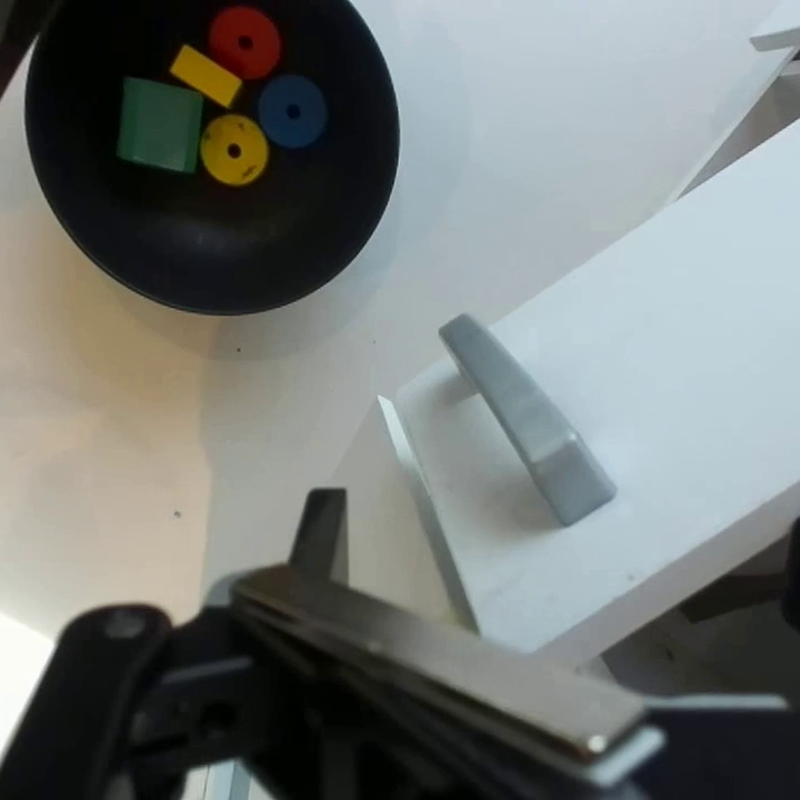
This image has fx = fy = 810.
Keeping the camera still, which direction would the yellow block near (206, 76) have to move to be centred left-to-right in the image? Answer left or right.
Right.
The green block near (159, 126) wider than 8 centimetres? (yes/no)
No.
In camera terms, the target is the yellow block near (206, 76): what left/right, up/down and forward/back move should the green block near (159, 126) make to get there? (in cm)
Right: 2.4 centimetres; up: 2.3 centimetres; back: 0.3 centimetres.
